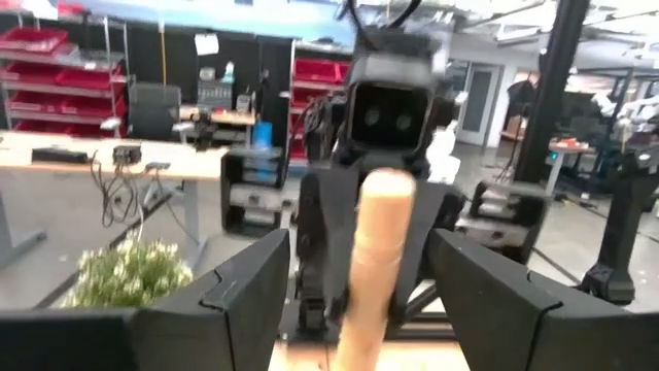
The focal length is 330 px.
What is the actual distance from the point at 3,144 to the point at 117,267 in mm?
2155

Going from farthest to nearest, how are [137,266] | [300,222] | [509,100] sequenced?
1. [509,100]
2. [137,266]
3. [300,222]

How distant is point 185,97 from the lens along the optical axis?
449.6 cm

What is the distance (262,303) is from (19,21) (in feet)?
18.83

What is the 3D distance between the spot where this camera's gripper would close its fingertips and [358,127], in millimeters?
102

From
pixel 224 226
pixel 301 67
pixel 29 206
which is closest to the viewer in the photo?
pixel 224 226

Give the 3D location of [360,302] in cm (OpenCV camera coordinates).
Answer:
(1.0, 4.1, 11.9)

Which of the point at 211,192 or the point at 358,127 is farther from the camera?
the point at 211,192

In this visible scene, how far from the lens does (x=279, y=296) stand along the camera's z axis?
92 mm

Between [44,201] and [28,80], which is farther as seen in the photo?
[28,80]

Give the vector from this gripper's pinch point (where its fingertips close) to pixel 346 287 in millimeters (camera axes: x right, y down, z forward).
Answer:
(-5, 17, 12)

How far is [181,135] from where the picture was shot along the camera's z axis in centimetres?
311.5

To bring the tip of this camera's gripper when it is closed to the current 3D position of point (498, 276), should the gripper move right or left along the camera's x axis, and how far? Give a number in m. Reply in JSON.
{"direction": "right", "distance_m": 0.025}

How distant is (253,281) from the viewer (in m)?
0.07

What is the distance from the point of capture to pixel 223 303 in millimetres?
62

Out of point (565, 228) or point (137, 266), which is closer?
point (137, 266)

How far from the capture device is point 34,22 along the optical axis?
13.101 ft

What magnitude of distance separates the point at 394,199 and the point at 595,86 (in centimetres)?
624.7

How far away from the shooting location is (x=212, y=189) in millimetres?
3600

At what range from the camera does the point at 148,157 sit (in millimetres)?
2035

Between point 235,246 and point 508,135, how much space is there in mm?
4549

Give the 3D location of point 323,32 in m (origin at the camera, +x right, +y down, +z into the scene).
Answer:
(-0.119, -2.213, 4.715)

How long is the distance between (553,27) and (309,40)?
4423mm

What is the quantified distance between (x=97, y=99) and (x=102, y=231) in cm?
231.7

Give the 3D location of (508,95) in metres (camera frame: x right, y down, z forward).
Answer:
(2.738, -1.449, 5.152)

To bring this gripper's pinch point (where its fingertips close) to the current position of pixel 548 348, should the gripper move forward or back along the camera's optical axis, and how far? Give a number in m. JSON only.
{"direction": "back", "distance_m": 0.054}

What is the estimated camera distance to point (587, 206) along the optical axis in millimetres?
4573
